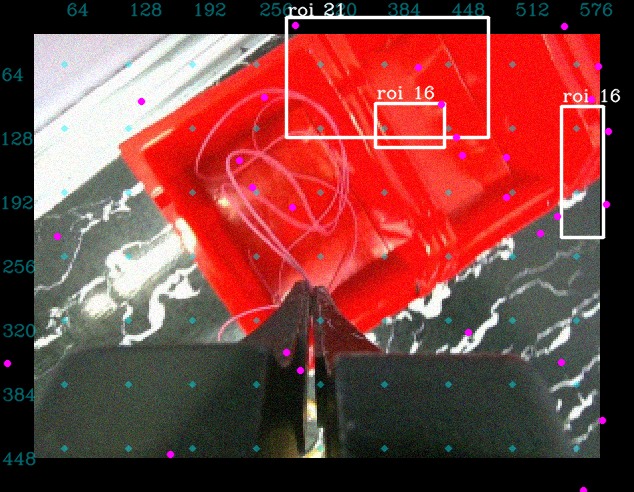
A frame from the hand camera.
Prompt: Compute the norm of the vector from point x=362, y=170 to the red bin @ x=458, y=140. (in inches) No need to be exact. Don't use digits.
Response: Four inches.

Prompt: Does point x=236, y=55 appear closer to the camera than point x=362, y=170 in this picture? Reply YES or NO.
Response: NO.

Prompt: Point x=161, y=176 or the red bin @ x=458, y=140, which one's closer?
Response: Point x=161, y=176.

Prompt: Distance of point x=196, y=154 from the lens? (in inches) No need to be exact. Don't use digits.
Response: Nine inches.

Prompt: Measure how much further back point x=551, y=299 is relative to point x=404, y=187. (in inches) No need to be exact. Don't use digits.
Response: Four inches.

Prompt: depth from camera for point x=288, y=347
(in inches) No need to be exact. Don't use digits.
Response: Three inches.

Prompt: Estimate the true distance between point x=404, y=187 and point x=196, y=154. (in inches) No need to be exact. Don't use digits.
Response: Five inches.

